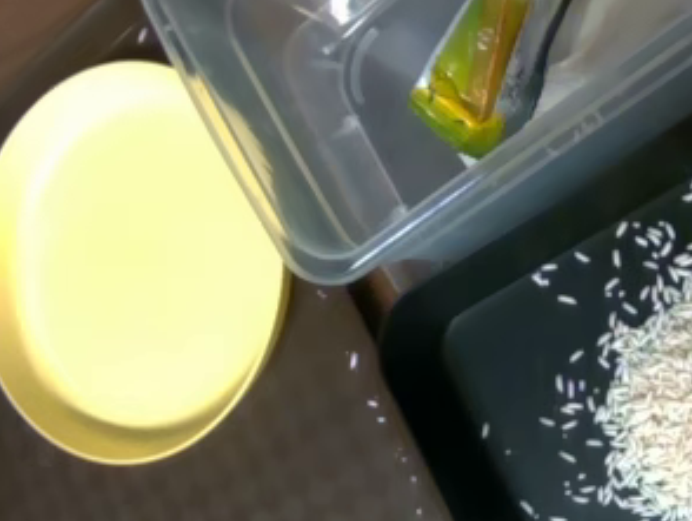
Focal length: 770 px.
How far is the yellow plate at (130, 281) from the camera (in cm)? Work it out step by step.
Physical span ≈ 18.1 cm
Edge pixels: (25, 117), (203, 433)
Span in the image = sqrt((203 - 25)^2 + (433 - 117)^2) = 363 px
Distance = focal length * physical span / span in the image = 770 * 18.1 / 363 = 38.4 cm
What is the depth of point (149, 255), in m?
0.367
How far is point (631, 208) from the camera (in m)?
0.286
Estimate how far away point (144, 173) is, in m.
0.366
